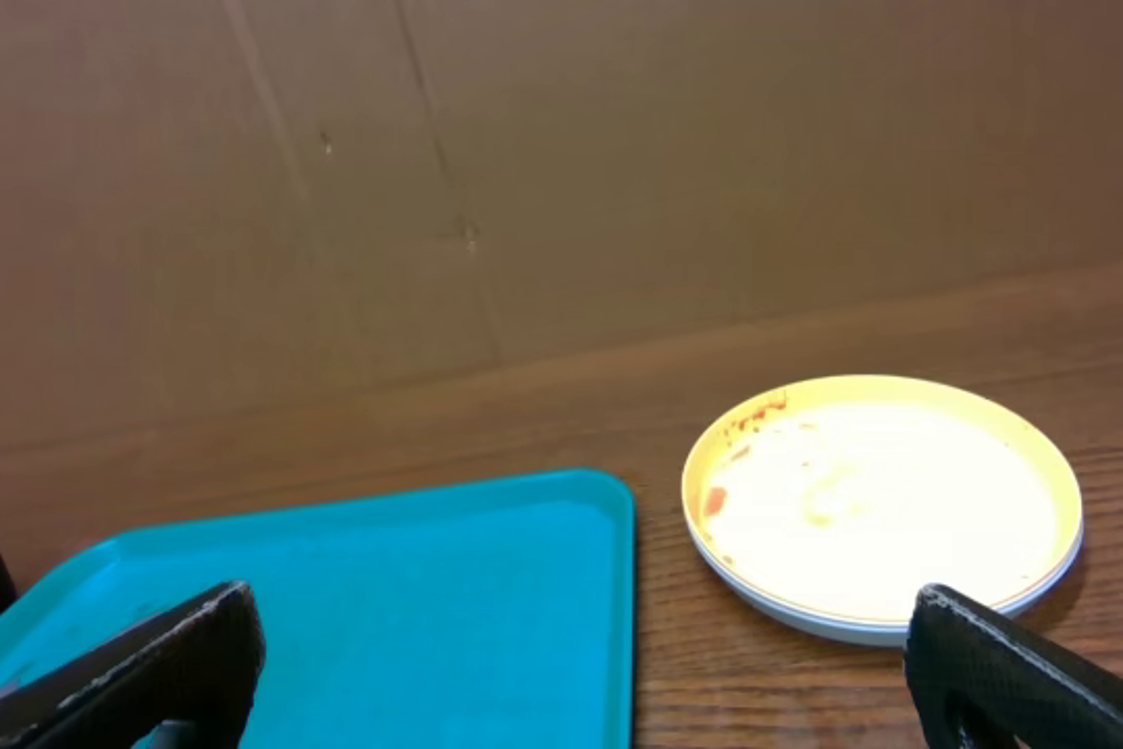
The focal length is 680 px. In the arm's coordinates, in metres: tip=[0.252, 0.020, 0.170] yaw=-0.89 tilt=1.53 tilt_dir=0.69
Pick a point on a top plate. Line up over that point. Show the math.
Top plate: at (882, 500)
Spot straight below the gripper: below the image
Offset right in the image: about 0.120 m
Offset up in the image: about 0.213 m
Image right, in the arm's axes = (cos(yaw), sin(yaw)) = (cos(-0.89), sin(-0.89)) = (0.629, -0.777)
Image up, in the arm's axes = (-sin(yaw), cos(yaw)) = (0.777, 0.629)
Move = offset right * image right + offset up * image up = 0.120 * (0.629, -0.777) + 0.213 * (0.777, 0.629) = (0.241, 0.041) m
Goal = tip + move = (0.252, 0.020) + (0.241, 0.041) = (0.493, 0.061) m
Length of the move = sqrt(0.241^2 + 0.041^2) = 0.244 m
Lined up before moving (within 0.02 m)? 0.244 >= 0.02, so no
